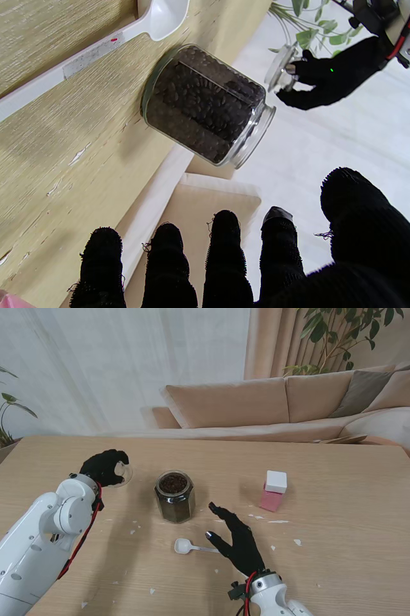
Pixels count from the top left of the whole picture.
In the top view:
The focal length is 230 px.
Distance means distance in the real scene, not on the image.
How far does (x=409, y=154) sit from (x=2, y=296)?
39.75 inches

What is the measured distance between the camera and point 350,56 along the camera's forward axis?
1.067 feet

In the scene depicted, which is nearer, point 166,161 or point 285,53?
point 285,53

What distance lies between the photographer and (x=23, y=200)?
0.181 m

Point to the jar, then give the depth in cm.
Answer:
(207,105), 25.3 cm

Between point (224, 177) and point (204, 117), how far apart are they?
385mm

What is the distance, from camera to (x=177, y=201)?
587 mm

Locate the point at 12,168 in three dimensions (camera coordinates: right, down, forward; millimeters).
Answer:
(-121, 9, 154)

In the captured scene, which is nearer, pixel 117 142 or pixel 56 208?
pixel 56 208

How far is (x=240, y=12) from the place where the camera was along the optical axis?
46.8 centimetres

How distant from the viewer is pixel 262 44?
0.888 meters

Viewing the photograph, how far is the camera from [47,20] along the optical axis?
0.118 meters

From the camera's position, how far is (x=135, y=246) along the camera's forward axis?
0.534 m

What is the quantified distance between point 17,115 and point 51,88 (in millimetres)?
23

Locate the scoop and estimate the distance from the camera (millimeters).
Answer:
(79, 64), 141 millimeters

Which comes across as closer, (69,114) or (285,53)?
(69,114)

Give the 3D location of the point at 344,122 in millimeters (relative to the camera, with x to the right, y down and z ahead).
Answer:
(468, -107, 753)

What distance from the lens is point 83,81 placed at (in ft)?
0.549

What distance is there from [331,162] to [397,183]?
0.715 ft
